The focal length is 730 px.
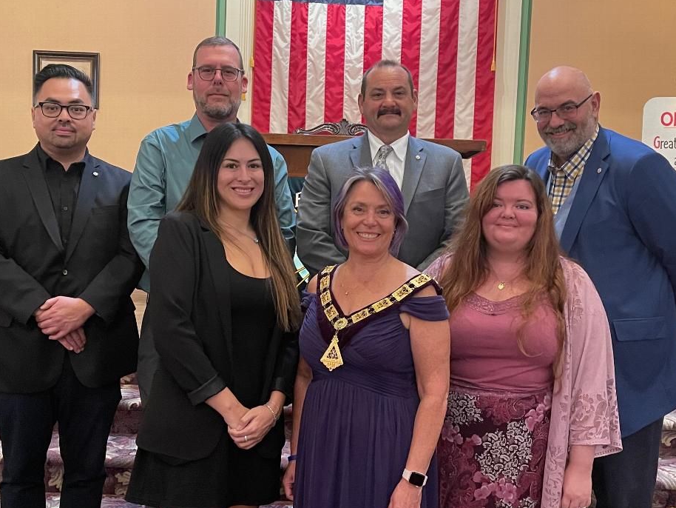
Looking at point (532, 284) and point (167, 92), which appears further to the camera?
point (167, 92)

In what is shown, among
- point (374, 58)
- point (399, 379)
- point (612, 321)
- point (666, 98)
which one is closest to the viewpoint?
point (399, 379)

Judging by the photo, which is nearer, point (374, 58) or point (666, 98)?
point (666, 98)

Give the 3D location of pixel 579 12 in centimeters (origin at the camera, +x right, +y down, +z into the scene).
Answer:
(218, -218, 665)

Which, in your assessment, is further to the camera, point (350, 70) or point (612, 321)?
point (350, 70)

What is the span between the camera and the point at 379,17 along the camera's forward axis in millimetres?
6677

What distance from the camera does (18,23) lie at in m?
6.67

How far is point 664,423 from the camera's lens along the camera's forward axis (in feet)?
10.9

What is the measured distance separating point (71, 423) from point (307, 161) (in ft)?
8.65

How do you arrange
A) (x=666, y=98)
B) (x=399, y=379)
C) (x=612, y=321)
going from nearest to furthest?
1. (x=399, y=379)
2. (x=612, y=321)
3. (x=666, y=98)

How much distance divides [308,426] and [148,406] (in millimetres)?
441

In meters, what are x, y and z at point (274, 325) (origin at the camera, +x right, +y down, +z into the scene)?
(-0.18, 0.20, 2.00)

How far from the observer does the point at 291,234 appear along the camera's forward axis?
2.52 metres

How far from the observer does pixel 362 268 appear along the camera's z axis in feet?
6.25

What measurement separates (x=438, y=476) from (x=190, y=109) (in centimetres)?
540

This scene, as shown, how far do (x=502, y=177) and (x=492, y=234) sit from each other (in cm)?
16

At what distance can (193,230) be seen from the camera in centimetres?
196

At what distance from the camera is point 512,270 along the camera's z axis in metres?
2.05

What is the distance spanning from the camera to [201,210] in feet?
6.59

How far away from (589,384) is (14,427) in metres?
1.76

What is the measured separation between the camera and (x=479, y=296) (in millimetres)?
2026

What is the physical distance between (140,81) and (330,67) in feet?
5.73

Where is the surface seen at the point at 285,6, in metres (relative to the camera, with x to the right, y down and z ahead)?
(-0.48, -2.25, 6.67)
